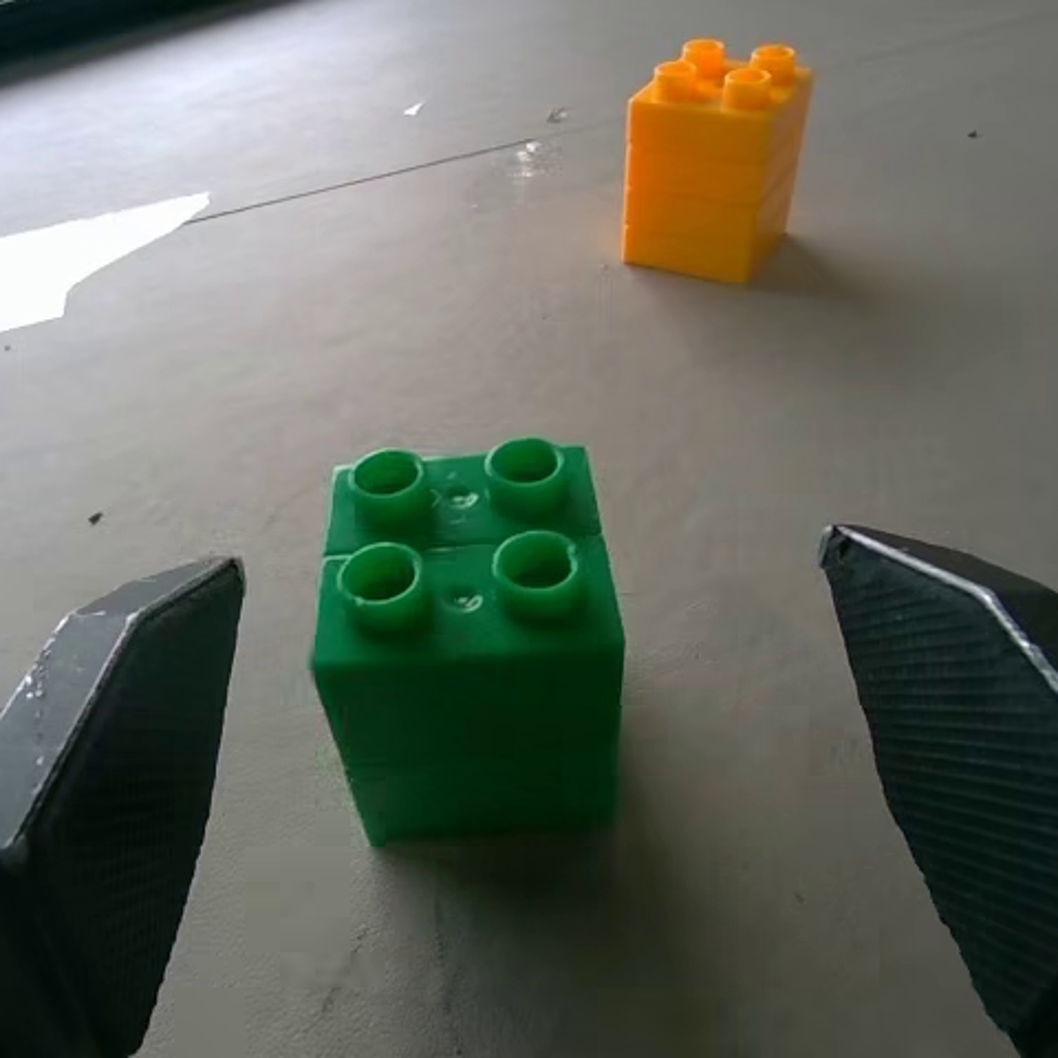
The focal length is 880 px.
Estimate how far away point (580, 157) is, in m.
0.251
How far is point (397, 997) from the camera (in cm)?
10.0
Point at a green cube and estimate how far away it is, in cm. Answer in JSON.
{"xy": [468, 640], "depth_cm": 9.0}
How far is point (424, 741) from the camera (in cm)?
9.8
